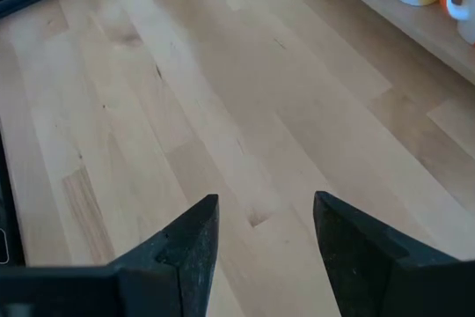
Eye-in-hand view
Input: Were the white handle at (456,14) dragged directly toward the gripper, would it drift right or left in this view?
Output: left
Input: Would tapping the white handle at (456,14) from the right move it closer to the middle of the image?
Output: yes
